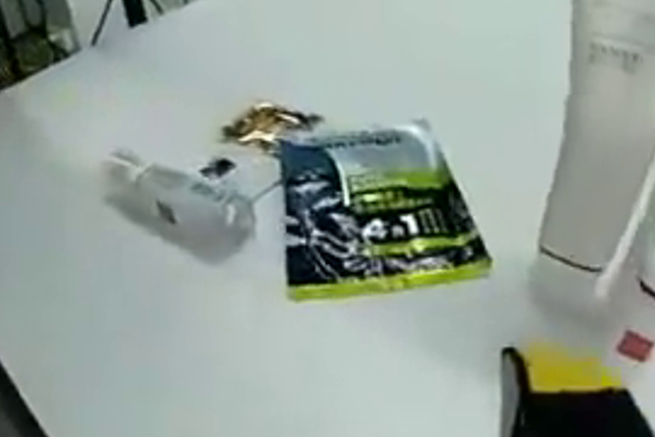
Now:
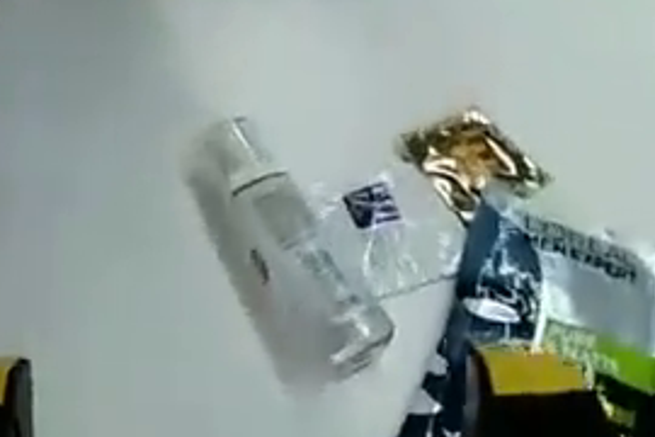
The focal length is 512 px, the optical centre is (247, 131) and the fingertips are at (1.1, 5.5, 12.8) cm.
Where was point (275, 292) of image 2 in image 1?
[181, 223]
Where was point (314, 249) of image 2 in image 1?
[192, 184]
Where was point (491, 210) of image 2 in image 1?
[290, 143]
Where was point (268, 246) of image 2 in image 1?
[167, 195]
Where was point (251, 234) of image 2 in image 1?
[154, 194]
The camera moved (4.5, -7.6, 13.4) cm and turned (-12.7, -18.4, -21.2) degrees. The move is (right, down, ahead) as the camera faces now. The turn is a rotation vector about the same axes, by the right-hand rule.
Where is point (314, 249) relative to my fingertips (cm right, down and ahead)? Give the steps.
Match in image 1: (192, 184)
Lens distortion: small
Corrected for the turn = (192, 184) rotated by (12.7, 18.4, 21.2) degrees = (361, 79)
Shift in y = 79 - 249 = -170 px
Pixels from centre = 79 - 131 = -52 px
Depth = (focal length * move down - pixels from centre * move ahead) / shift = (512 * (-7.6) - (-52) * 13.4) / (-170) = (-3891.2 - (-696.8)) / (-170) = -3194.4 / (-170) = 18.8 cm
Right of the camera = (x - centre x) * depth / focal length = (314 - 247) * 18.8 / 512 = 2.5 cm
Down from the camera = (y - centre y) * depth / focal length = (249 - 131) * 18.8 / 512 = 4.3 cm
From the fingertips = (right, down, depth) - fingertips = (2.5, 4.3, 18.8) - (1.1, 5.5, 12.8) = (1.4, -1.2, 6.0) cm
If I closed now, would that point be between the fingertips? no
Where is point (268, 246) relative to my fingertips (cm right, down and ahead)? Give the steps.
Match in image 1: (167, 195)
Lens distortion: small
Corrected for the turn = (167, 195) rotated by (12.7, 18.4, 21.2) degrees = (333, 80)
Shift in y = 80 - 246 = -166 px
Pixels from centre = 80 - 131 = -51 px
Depth = (focal length * move down - pixels from centre * move ahead) / shift = (512 * (-7.6) - (-51) * 13.4) / (-166) = (-3891.2 - (-683.4)) / (-166) = -3207.8 / (-166) = 19.3 cm
Right of the camera = (x - centre x) * depth / focal length = (268 - 247) * 19.3 / 512 = 0.8 cm
Down from the camera = (y - centre y) * depth / focal length = (246 - 131) * 19.3 / 512 = 4.3 cm
From the fingertips = (right, down, depth) - fingertips = (0.8, 4.3, 19.3) - (1.1, 5.5, 12.8) = (-0.3, -1.2, 6.5) cm
If I closed now, would that point be between the fingertips? no
